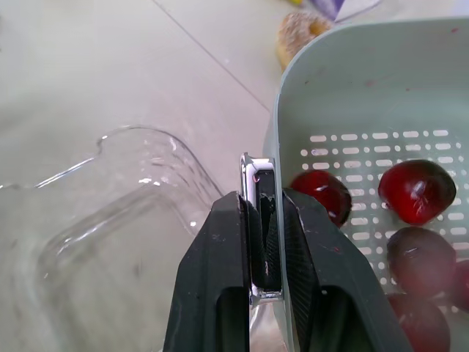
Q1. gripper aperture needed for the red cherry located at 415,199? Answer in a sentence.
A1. Width-wise, the red cherry located at 415,199 comes in at 29 millimetres.

